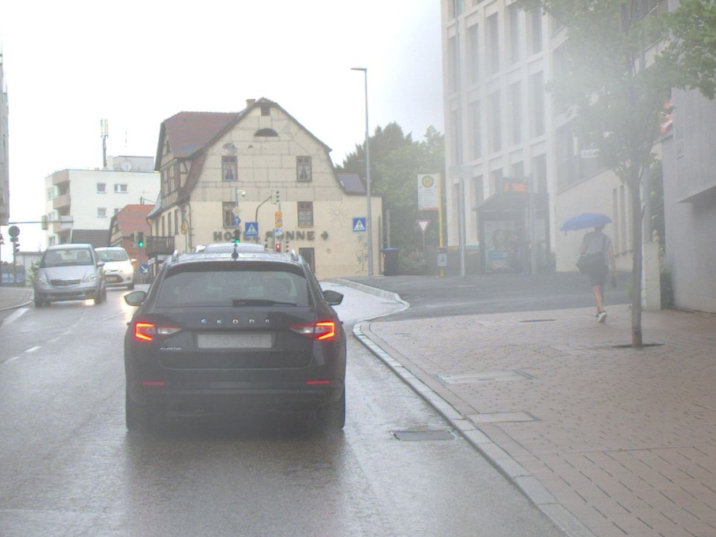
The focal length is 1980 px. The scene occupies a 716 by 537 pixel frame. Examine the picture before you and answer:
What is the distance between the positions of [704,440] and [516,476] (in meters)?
2.08

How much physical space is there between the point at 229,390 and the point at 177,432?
1.71ft

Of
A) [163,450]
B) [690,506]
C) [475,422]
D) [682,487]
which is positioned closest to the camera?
[690,506]

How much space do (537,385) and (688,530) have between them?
31.2 ft

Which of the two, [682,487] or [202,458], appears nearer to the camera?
[682,487]

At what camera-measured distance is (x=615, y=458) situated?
1351cm

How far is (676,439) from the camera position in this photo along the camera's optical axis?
48.7ft

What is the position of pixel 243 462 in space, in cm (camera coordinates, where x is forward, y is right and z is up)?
(1410, -81, -138)

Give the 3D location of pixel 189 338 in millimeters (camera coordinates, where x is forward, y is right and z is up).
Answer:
(14860, -1267, -524)

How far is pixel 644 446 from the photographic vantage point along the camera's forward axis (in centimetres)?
1451

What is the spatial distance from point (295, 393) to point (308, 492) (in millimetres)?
2445

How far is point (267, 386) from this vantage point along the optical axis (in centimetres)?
1474

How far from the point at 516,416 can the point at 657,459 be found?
11.7ft

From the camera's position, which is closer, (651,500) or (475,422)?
(651,500)

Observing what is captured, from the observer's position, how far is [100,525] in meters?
10.9

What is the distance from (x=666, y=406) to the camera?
17593 millimetres

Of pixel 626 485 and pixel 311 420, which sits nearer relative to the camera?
pixel 626 485

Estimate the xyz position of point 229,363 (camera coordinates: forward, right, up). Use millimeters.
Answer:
(14764, -963, -702)

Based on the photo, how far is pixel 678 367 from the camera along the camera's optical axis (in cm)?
2161

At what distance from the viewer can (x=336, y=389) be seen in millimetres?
14849

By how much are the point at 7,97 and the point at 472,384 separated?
57104mm

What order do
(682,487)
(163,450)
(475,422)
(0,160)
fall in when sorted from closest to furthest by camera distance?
1. (682,487)
2. (163,450)
3. (475,422)
4. (0,160)

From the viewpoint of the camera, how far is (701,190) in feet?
109
